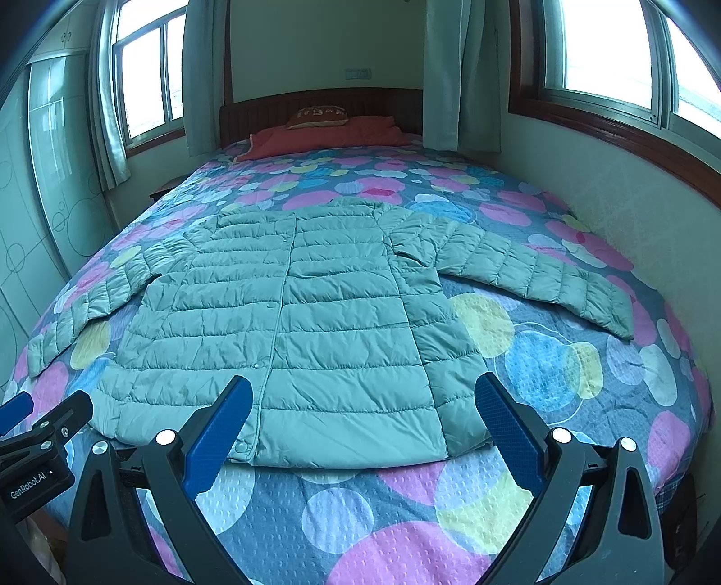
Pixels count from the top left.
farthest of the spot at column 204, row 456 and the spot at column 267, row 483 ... spot at column 267, row 483
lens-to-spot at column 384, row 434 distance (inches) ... 8.1
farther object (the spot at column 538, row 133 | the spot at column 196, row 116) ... spot at column 196, row 116
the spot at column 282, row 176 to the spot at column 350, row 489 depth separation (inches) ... 27.5
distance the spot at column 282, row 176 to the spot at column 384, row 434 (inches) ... 36.1
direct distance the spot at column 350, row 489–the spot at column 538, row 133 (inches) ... 42.5
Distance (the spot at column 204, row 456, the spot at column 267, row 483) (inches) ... 6.0
